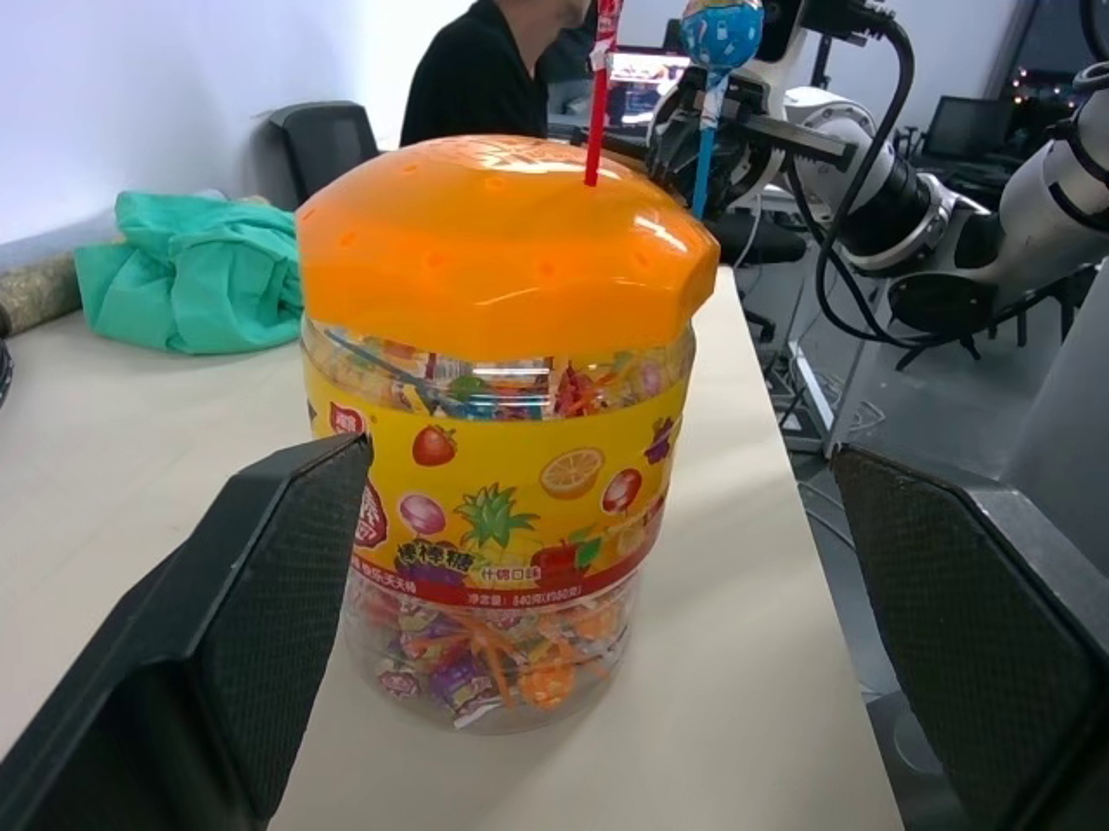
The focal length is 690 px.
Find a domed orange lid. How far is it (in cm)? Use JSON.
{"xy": [472, 250], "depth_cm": 15.3}
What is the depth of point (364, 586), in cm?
21.9
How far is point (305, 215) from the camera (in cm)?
17.5
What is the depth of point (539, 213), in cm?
16.5
